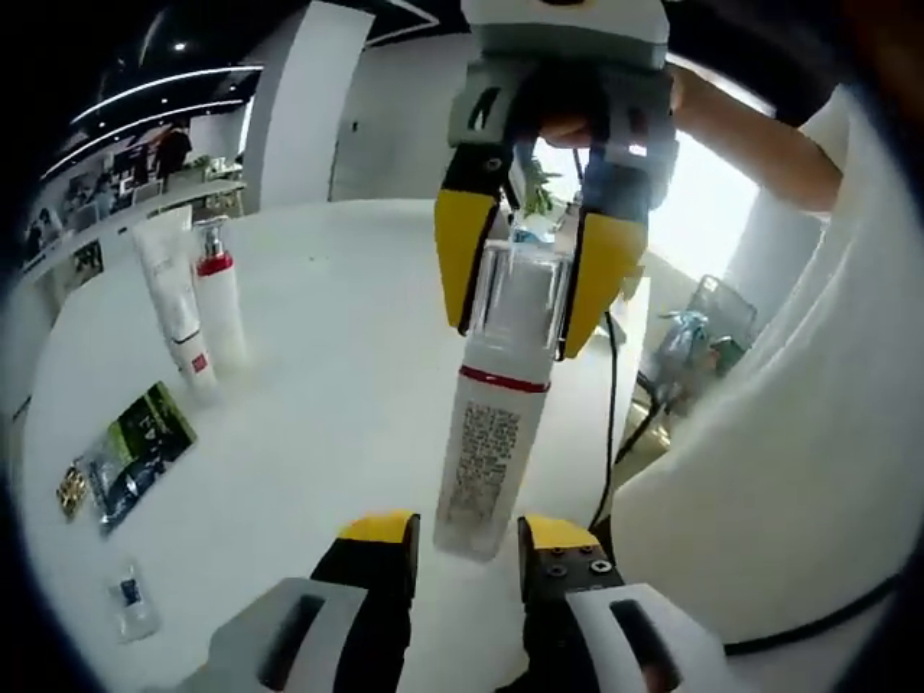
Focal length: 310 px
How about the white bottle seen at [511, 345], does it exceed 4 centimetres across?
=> nope
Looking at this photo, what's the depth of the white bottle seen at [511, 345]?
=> 8.8 centimetres
